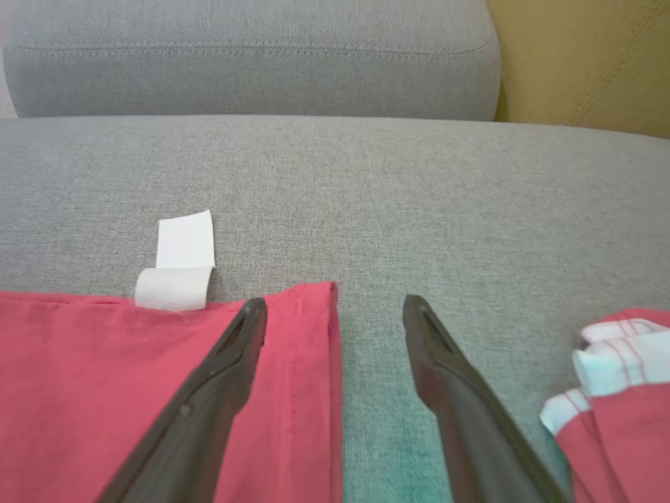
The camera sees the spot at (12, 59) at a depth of 33.9 cm.
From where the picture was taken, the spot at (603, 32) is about 31.4 cm away.
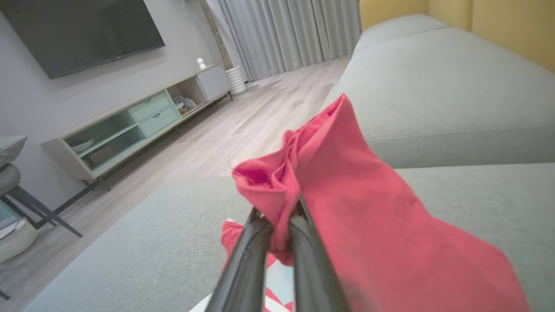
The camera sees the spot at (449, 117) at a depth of 39.9 cm.
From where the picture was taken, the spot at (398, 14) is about 202.0 cm away.
